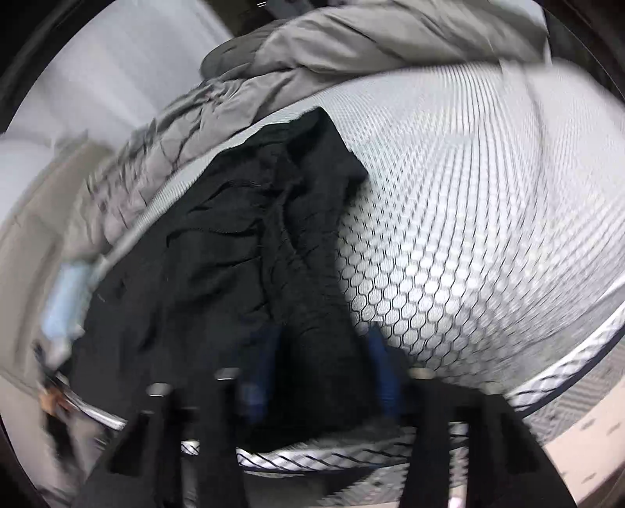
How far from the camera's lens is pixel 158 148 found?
58.2 cm

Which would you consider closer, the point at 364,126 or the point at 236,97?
the point at 364,126

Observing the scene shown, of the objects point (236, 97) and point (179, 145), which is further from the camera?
point (179, 145)

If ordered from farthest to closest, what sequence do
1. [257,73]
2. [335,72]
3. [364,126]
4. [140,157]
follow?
[140,157] → [257,73] → [335,72] → [364,126]

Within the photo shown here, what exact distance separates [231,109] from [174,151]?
254 millimetres

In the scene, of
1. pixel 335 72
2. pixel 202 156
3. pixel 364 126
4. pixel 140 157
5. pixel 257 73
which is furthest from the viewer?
pixel 140 157

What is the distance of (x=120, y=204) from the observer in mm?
642

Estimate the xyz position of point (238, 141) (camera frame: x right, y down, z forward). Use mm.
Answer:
(-194, -295, 479)

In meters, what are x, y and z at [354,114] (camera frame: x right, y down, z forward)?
(0.045, -0.221, 0.291)

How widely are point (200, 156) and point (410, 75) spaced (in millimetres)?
572

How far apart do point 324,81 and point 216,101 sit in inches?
12.76

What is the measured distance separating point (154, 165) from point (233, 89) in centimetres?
35.2

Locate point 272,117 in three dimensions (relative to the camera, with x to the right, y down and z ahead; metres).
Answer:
(-0.111, -0.343, 0.458)

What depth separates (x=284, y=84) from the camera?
1.407 feet

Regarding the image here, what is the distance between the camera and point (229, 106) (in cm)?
48.2

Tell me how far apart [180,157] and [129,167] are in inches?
14.54

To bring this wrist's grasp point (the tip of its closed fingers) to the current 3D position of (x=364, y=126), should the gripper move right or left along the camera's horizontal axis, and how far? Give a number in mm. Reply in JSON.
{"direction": "right", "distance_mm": 52}

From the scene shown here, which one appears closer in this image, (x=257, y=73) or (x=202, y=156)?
(x=257, y=73)

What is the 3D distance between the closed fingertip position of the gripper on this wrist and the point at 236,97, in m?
0.630

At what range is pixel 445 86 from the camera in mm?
243

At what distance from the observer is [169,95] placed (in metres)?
1.172

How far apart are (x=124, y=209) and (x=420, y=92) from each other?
0.924m

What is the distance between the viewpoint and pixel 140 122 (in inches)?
46.90

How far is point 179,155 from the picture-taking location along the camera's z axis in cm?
59.8

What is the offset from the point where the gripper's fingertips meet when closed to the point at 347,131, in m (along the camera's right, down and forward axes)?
(0.030, -0.212, 0.142)

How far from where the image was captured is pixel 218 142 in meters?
0.530
